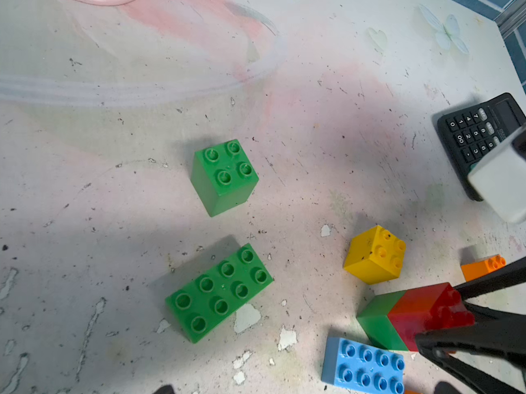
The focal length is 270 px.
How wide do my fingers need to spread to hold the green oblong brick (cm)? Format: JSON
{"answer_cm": 3.1}

